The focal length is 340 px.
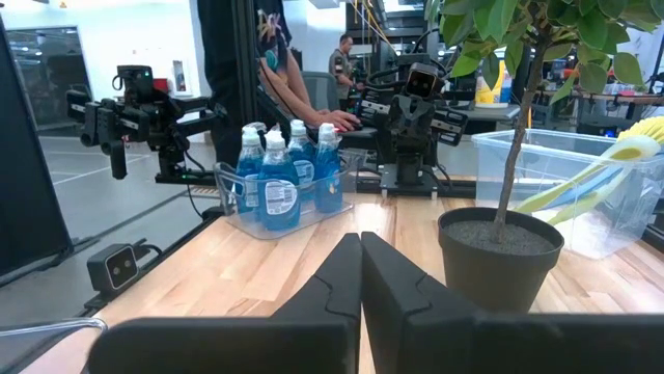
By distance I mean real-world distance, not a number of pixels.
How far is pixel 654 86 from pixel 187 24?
6731 mm

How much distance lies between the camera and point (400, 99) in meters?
0.549

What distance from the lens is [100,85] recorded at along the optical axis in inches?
194.35

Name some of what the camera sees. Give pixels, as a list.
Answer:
- person (296, 83)

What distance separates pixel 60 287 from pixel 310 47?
5140 millimetres

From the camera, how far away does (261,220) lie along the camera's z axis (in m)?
0.586

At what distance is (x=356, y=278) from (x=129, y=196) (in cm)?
382.7

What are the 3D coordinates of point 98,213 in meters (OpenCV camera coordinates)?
(-2.026, 0.214, 2.922)

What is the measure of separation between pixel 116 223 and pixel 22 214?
2.363 feet

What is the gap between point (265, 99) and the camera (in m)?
0.755

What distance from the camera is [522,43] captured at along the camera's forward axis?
287mm

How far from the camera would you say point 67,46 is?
463.7 cm

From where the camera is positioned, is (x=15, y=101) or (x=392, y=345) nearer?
(x=392, y=345)

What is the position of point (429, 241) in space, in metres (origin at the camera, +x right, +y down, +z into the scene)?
(0.162, 0.085, 0.542)

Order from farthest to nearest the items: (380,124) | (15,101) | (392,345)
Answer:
(15,101)
(380,124)
(392,345)

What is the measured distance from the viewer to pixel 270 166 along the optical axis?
1.827 feet

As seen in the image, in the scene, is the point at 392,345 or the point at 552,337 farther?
the point at 392,345

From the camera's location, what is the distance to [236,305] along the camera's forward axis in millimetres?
396
